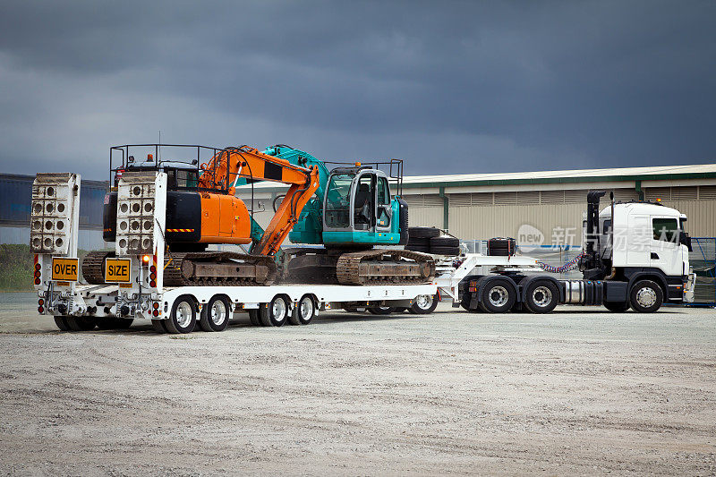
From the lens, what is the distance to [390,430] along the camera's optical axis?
8.05 m

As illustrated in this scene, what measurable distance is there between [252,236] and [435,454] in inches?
581

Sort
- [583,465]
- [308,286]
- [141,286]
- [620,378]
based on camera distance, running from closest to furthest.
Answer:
[583,465] < [620,378] < [141,286] < [308,286]

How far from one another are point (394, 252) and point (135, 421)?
15409 millimetres

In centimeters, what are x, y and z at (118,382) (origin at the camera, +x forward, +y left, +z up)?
(1087, 317, -191)

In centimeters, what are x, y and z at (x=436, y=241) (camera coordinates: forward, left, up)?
(2717, -259, -9)

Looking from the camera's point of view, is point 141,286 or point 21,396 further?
point 141,286

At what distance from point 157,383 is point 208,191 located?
859cm

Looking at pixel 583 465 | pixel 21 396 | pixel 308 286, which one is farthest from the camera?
pixel 308 286

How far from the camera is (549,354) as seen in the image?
14.2 meters

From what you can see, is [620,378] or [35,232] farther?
[35,232]

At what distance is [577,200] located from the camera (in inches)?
1583

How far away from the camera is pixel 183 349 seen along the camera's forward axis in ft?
47.4

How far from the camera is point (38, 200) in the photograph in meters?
17.3

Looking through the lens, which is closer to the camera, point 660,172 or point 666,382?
point 666,382

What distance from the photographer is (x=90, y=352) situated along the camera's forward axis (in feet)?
46.3

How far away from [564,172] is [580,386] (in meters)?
38.0

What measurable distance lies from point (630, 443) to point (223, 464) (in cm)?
375

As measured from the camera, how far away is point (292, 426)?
8.23 meters

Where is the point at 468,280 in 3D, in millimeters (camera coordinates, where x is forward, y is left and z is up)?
(26922, -3620, -1378)

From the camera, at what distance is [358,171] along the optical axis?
22234 mm

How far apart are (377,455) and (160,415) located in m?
2.73

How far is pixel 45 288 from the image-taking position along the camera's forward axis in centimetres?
1741
